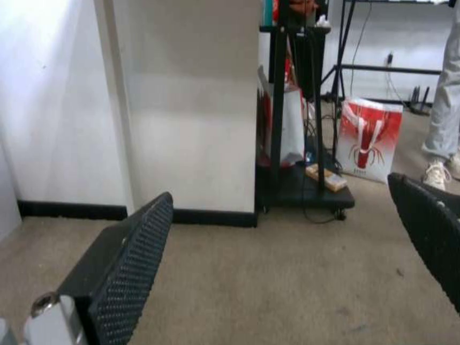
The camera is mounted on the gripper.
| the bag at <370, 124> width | 11in |
